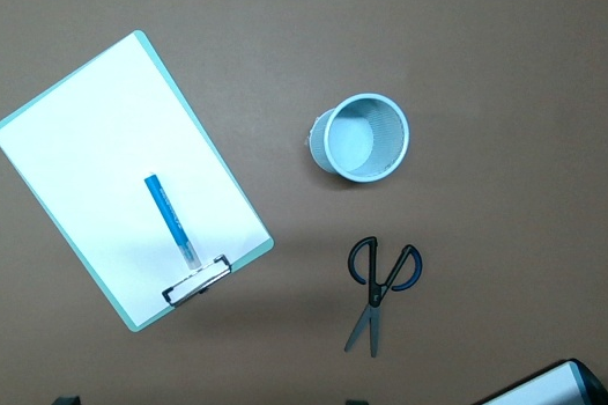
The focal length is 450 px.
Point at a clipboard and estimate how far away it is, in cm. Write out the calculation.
Location: (132, 176)
Opposite edges: (64, 79), (203, 287)
Apparent span = √((203 - 64)² + (287 - 79)²) = 250 px
True span ≈ 30.4 cm
Distance from the camera = focal length · true span / apparent span = 450 · 30.4 / 250 = 54.7 cm
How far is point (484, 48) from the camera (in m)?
0.545
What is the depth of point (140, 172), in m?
0.555
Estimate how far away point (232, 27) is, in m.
0.531
